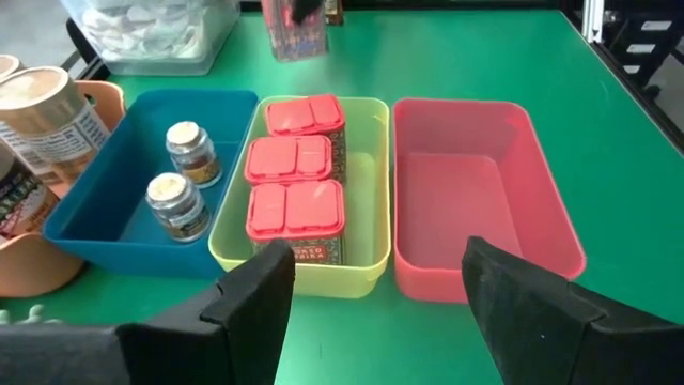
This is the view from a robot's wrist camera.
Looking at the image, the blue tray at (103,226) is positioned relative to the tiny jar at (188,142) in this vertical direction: down.
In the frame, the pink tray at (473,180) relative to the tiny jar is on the right.
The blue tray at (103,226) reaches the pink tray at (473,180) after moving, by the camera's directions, 13.6 inches right, 1.7 inches up and 2.5 inches forward.
